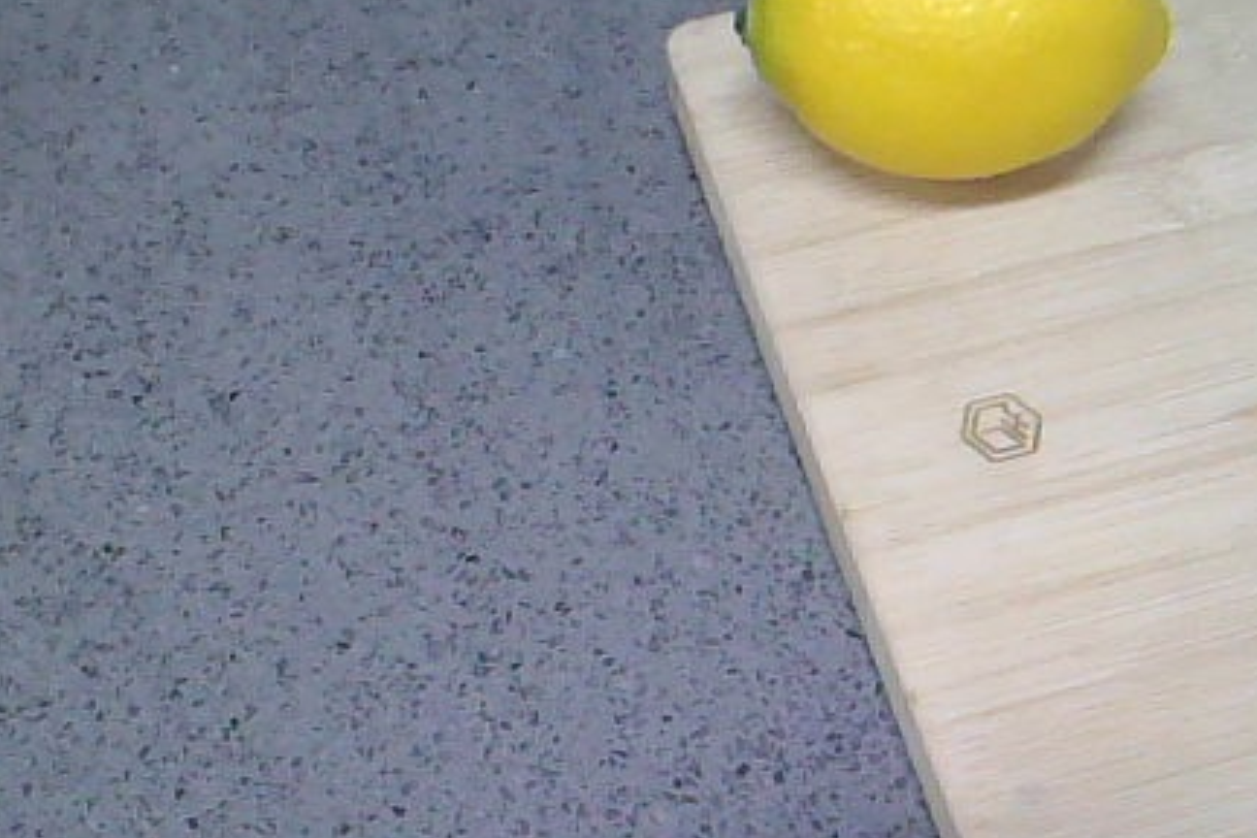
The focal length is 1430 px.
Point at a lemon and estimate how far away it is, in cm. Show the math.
Pixel: (941, 48)
Edge pixels: (749, 49), (1165, 49)
Apparent size = 1165 - 749 = 416 px
Actual size: about 8.8 cm
Distance = focal length * actual size / apparent size = 1430 * 8.8 / 416 = 30.3 cm
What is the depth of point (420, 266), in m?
0.355
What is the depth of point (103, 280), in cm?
35.6
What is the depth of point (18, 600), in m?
0.315
